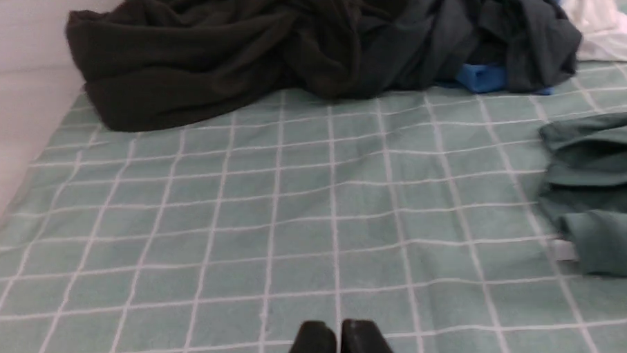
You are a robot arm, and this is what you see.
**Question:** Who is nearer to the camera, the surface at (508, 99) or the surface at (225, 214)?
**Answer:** the surface at (225, 214)

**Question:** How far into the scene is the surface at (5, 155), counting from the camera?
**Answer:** 65.6 centimeters

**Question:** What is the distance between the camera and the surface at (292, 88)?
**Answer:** 66.5 centimeters

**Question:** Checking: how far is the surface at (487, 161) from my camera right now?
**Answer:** 51.1 centimeters

